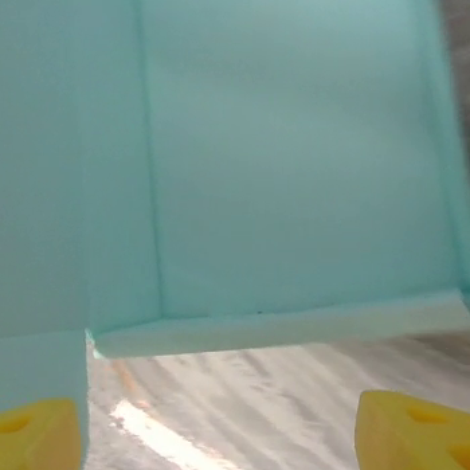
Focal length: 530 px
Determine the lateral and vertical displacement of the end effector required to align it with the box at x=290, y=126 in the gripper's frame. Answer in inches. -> 1.0 in to the right, then 1.0 in up
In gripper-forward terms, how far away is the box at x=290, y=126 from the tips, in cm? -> 10.5 cm
